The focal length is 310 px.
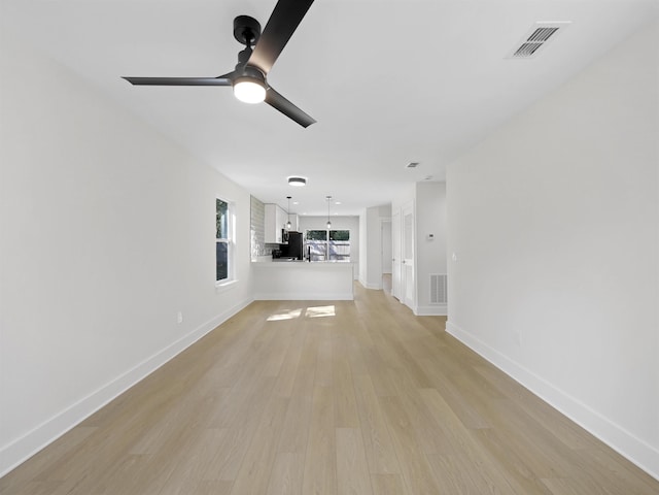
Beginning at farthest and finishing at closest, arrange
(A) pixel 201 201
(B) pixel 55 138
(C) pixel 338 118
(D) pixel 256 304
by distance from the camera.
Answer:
(D) pixel 256 304, (A) pixel 201 201, (C) pixel 338 118, (B) pixel 55 138

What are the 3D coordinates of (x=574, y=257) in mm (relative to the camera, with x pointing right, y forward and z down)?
(1751, 2223, 70)

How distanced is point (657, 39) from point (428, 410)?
262cm

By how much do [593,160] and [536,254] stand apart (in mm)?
850

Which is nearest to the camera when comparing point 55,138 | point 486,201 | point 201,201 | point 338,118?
point 55,138

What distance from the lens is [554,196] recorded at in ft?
7.92

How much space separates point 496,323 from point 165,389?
10.6ft

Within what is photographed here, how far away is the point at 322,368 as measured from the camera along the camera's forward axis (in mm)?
3127

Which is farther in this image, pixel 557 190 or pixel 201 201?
pixel 201 201

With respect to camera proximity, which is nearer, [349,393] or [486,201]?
[349,393]

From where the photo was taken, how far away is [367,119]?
286cm

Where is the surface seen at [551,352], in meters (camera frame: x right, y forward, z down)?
(1.75, 2.45, 0.82)

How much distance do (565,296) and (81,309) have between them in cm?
353

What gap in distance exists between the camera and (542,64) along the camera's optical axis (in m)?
2.05

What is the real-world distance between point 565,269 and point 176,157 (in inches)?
154

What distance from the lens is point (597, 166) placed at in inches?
79.9

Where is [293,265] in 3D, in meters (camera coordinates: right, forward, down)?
(-0.82, 7.14, 0.41)

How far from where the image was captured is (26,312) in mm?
1824

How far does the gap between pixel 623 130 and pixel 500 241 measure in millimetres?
1451

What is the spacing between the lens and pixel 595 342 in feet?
6.72

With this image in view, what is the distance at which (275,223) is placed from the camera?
26.0 ft

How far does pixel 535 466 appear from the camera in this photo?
1.73 metres

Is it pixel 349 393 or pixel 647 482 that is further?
pixel 349 393
